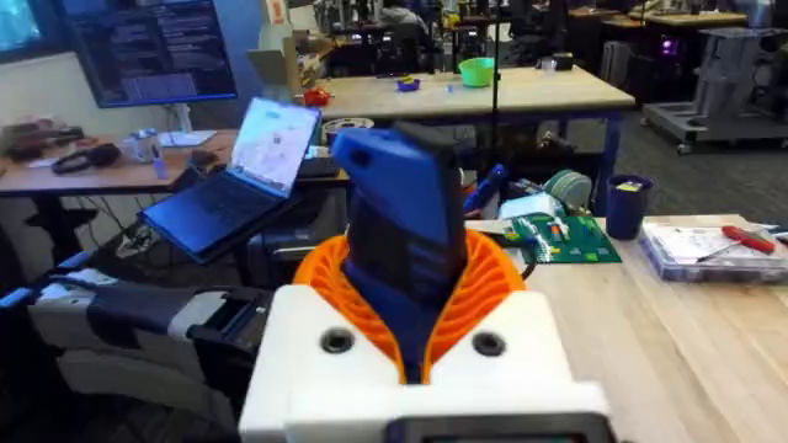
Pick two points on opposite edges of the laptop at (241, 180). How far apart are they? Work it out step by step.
Physical size ≈ 41.9 cm
Edge pixels: (179, 245), (312, 108)
Size in pixels = √((312 − 179)² + (245 − 108)²) = 191 px
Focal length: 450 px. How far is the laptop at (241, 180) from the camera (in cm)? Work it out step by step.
Depth = focal length × physical size ÷ size in pixels = 450 × 41.9 ÷ 191 = 98.7 cm
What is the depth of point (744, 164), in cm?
316.7
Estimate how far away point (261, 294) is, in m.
0.413
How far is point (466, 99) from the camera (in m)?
2.299
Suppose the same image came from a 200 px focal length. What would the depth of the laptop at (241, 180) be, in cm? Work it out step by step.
Depth = focal length × physical size ÷ size in pixels = 200 × 41.9 ÷ 191 = 43.9 cm
